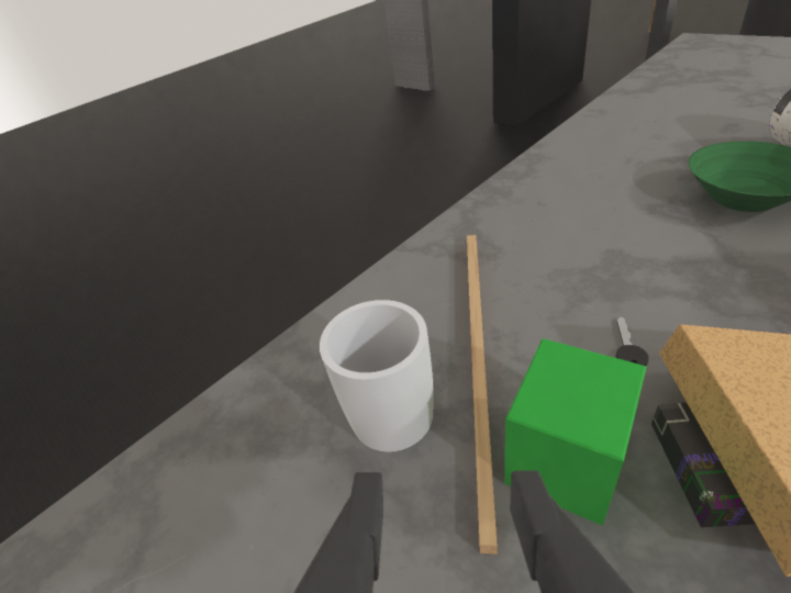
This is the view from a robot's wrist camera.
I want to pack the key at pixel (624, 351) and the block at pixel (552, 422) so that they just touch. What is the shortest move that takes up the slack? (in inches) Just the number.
2
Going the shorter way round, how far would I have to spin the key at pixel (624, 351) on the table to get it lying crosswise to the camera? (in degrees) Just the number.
72
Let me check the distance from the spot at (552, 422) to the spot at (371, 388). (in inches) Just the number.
4
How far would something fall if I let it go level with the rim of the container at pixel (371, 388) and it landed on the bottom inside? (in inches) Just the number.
3
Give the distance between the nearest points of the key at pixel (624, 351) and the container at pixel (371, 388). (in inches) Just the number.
5
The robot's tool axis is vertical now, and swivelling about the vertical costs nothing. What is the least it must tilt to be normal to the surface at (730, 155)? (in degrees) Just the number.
50
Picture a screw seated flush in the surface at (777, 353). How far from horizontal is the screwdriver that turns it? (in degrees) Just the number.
75
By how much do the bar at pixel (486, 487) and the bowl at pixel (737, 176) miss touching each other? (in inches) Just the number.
8
